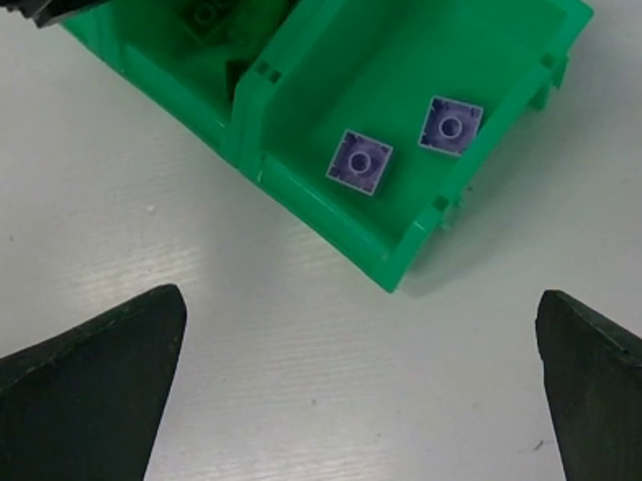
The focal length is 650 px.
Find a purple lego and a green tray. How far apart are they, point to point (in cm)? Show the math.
Purple lego: pixel (357, 167), depth ≈ 39.0 cm
Green tray: pixel (416, 12), depth ≈ 40.3 cm
Difference in the image plane ≈ 10.5 cm
Depth difference = 40.3 - 39.0 = 1.3 cm
Straight-line distance = √(difference in the image plane² + depth difference²) = √(10.5² + 1.3²) = 10.6 cm
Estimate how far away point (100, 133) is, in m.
0.446
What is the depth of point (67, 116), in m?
0.452
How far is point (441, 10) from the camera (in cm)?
40.1
